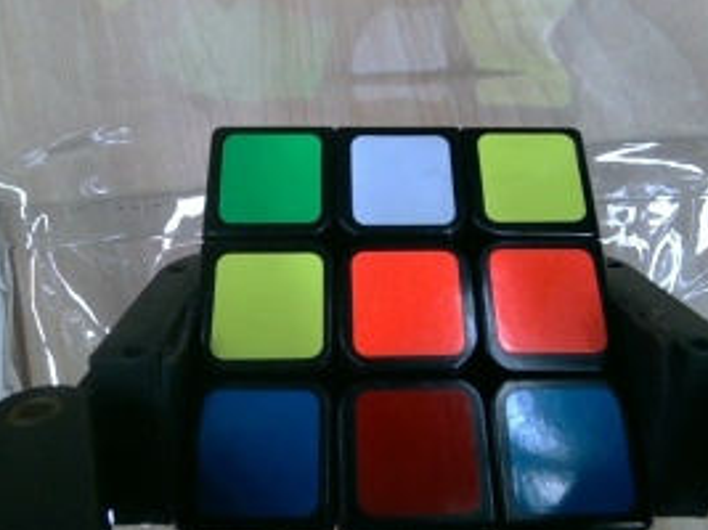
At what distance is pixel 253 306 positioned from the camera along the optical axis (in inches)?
2.91

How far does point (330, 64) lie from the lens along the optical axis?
6.33 inches

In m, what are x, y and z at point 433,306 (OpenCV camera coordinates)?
(0.010, 0.005, 0.075)

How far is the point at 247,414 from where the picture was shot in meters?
0.069

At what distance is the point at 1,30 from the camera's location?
0.164 meters

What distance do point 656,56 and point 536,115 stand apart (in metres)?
0.036

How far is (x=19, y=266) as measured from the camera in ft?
0.548

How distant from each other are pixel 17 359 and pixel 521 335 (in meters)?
0.155

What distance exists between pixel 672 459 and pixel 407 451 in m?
0.030

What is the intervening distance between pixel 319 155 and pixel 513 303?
0.034 meters

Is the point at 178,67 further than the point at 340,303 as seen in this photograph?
Yes

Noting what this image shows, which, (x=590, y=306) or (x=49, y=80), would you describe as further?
(x=49, y=80)

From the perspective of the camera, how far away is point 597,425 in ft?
0.231

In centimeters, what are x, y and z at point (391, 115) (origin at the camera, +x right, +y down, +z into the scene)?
(1.0, -4.2, 16.1)

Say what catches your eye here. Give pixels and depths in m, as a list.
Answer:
- glossy puzzle cube (404,329): 0.074 m

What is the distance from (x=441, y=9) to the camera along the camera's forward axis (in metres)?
0.159

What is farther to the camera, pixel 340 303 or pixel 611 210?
pixel 611 210

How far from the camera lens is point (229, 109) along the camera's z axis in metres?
0.163
